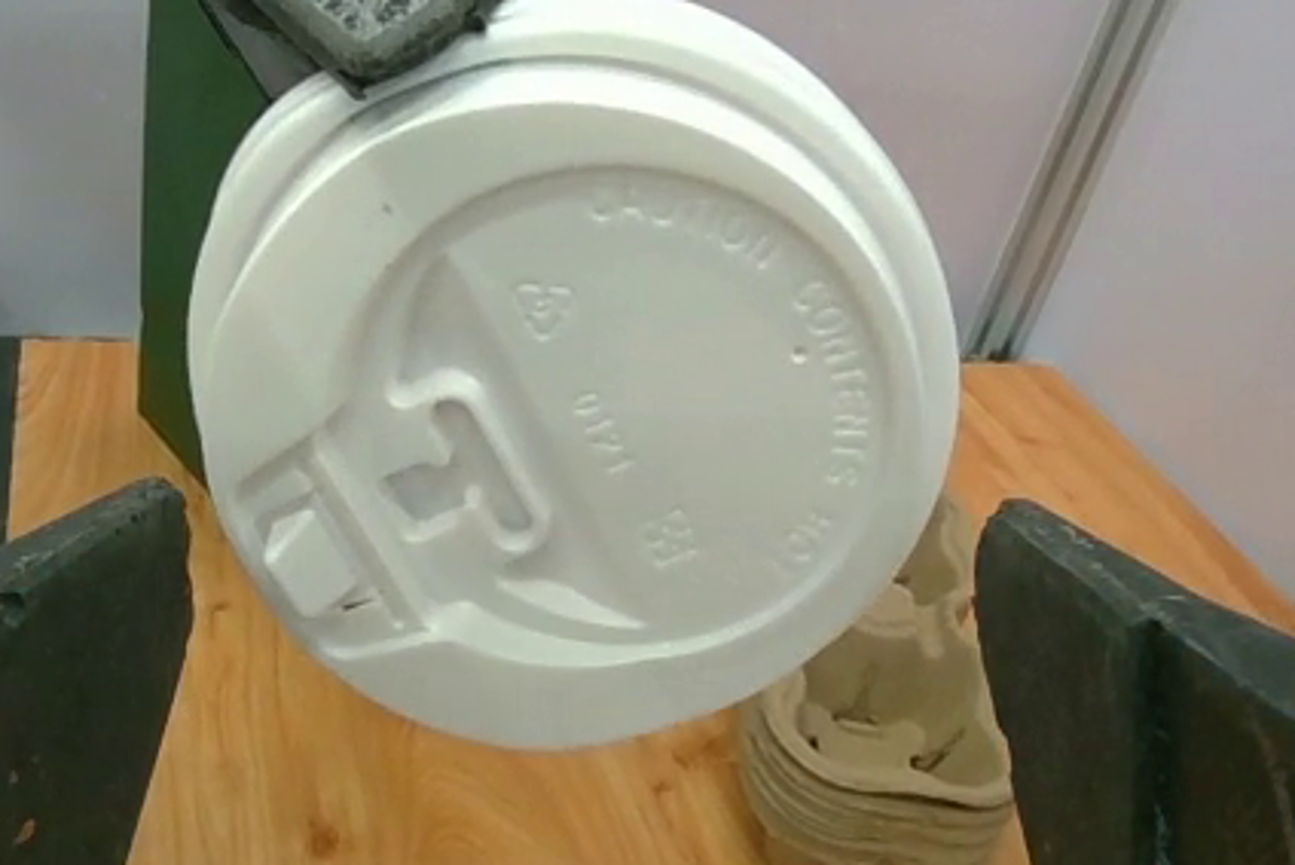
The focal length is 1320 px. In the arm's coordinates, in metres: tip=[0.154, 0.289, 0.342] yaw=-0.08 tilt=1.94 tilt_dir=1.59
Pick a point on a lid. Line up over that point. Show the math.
Lid: pixel (575, 368)
Where the gripper would land: (582, 518)
Offset right in the picture ≈ -0.005 m
Offset up in the picture ≈ -0.002 m
Picture right, in the arm's axes = (cos(yaw), sin(yaw)) = (cos(-0.08), sin(-0.08)) = (0.997, -0.080)
Picture up, in the arm's axes = (-sin(yaw), cos(yaw)) = (0.080, 0.997)
Move = offset right · picture right + offset up · picture up = -0.005 · (0.997, -0.080) + (-0.002) · (0.080, 0.997) = (-0.005, -0.002) m
New position = tip + move = (0.154, 0.289) + (-0.005, -0.002) = (0.149, 0.287) m
Distance to move = √((-0.005)² + (-0.002)²) = 0.005 m
Already lined up (within 0.02 m)? 0.005 < 0.02, so yes
